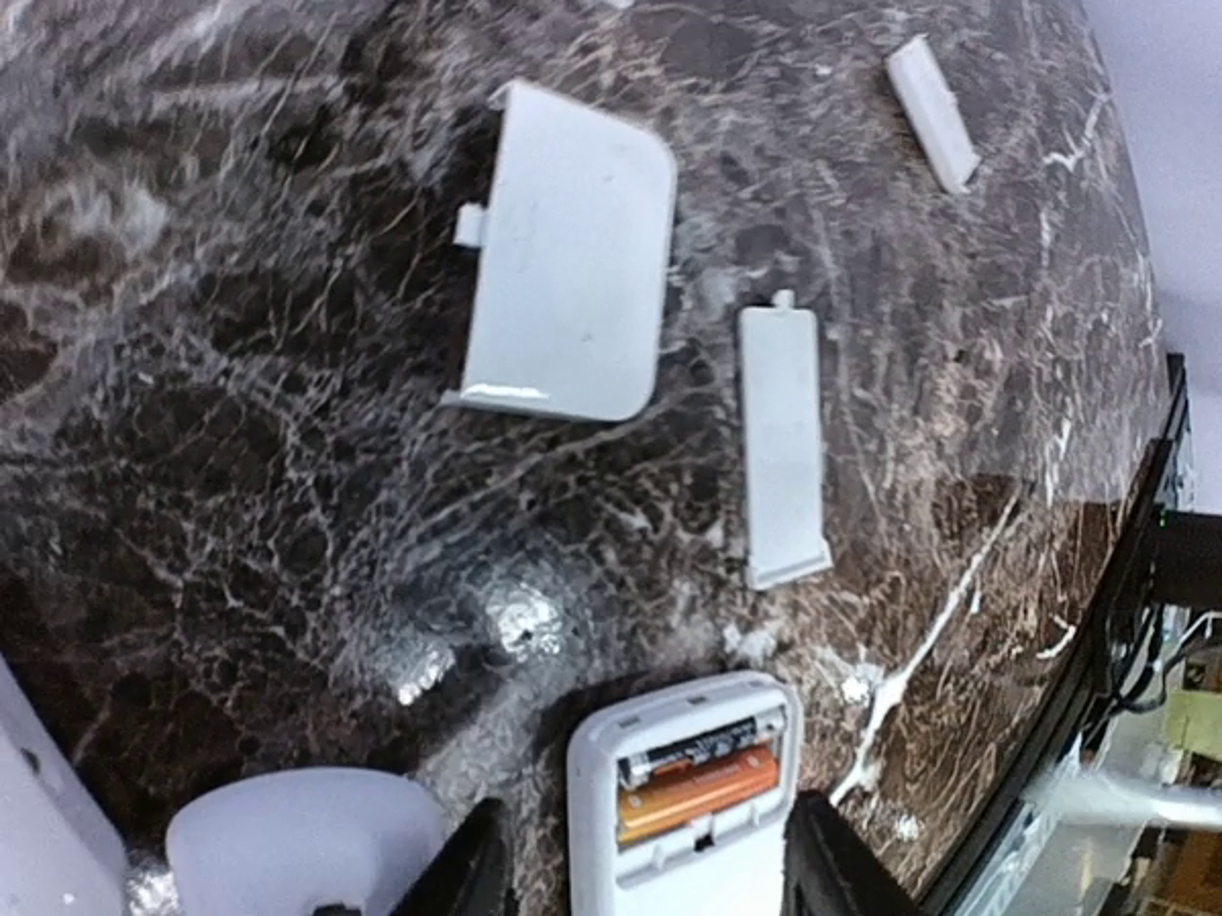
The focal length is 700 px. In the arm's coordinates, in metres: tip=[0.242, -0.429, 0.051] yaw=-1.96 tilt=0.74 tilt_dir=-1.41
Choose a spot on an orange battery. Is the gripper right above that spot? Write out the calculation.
Orange battery: at (678, 798)
Where the gripper would land: (526, 738)
Error right in the picture ≈ 0.025 m
Error up in the picture ≈ -0.016 m
Picture right, in the arm's axes = (cos(yaw), sin(yaw)) = (cos(-1.96), sin(-1.96)) = (-0.379, -0.925)
Picture up, in the arm's axes = (-sin(yaw), cos(yaw)) = (0.925, -0.379)
Move = error right · picture right + error up · picture up = 0.025 · (-0.379, -0.925) + (-0.016) · (0.925, -0.379) = (-0.024, -0.017) m
New position = tip + move = (0.242, -0.429) + (-0.024, -0.017) = (0.218, -0.446) m
Distance to move = √((-0.024)² + (-0.017)²) = 0.029 m
Lined up (within 0.02 m)? 0.029 ≥ 0.02, so no
